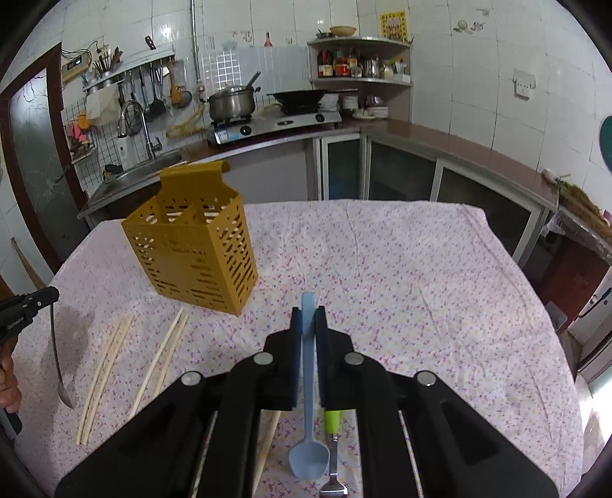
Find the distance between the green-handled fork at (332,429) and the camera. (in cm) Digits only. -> 16.8
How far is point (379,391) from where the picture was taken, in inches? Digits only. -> 2.4
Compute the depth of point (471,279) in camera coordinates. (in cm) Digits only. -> 29.6
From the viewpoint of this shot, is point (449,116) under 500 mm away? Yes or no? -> no
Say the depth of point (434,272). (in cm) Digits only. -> 31.3
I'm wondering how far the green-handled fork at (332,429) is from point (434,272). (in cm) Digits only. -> 25.6
